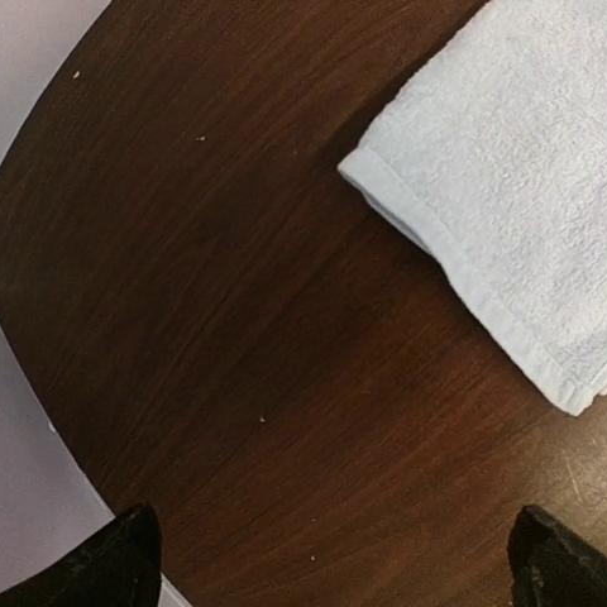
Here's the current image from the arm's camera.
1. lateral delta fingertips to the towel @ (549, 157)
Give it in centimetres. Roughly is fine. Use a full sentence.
The left/right gap between the gripper fingers and the towel measures 10 cm right.
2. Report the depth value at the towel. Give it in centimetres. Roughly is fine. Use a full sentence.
Along the camera's viewing axis, the towel is 17 cm out.
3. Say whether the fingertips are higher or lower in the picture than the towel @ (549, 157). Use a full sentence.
The fingertips are lower in the picture.
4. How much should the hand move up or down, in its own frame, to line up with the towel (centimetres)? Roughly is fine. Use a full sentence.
In the wrist view, the vertical jog that puts the tool tip in line with the towel is 8 cm up.
